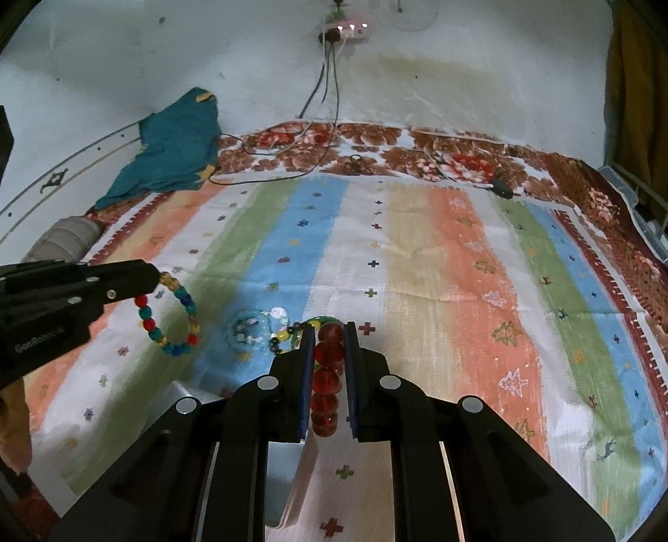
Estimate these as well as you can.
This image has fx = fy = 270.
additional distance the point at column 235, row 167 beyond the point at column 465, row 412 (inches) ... 27.9
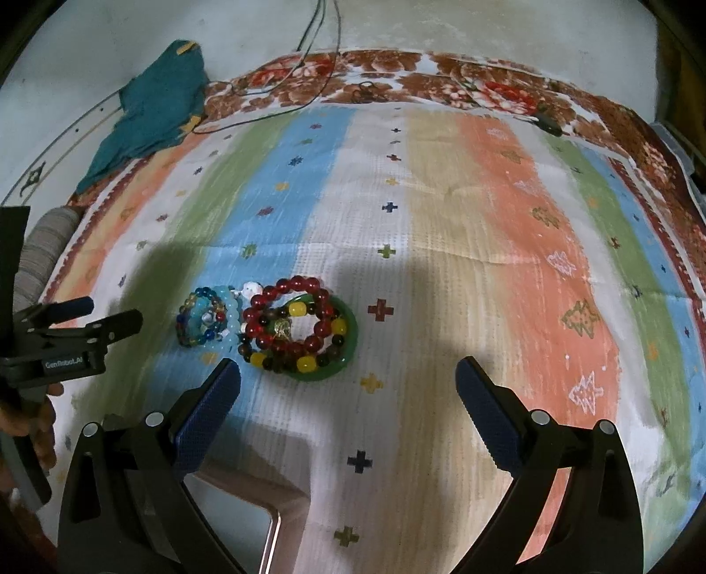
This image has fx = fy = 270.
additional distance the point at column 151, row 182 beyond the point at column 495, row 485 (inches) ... 10.8
